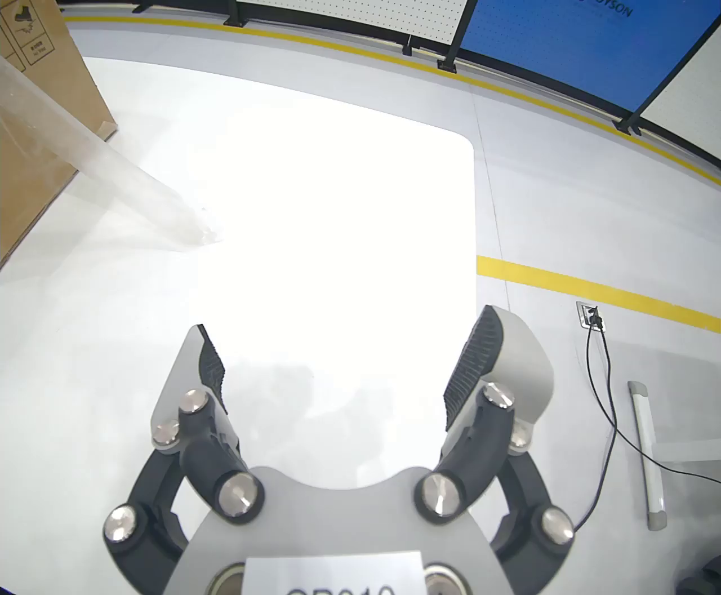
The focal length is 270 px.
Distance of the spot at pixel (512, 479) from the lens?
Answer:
It's about 7.7 cm away.
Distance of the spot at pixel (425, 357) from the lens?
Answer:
It's about 25.1 cm away.
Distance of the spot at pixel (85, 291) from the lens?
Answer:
It's about 23.5 cm away.
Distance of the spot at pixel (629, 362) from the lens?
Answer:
It's about 102.8 cm away.
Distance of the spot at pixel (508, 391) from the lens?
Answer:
It's about 7.4 cm away.
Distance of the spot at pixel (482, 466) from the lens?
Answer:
It's about 6.3 cm away.
